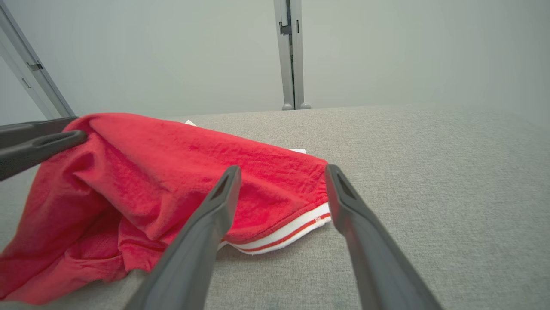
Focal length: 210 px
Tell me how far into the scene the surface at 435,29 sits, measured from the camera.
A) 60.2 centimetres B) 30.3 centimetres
A)
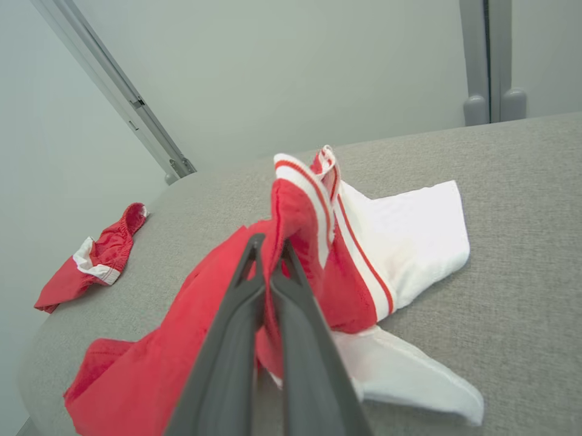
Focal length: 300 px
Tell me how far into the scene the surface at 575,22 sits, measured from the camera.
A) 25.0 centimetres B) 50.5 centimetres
B)
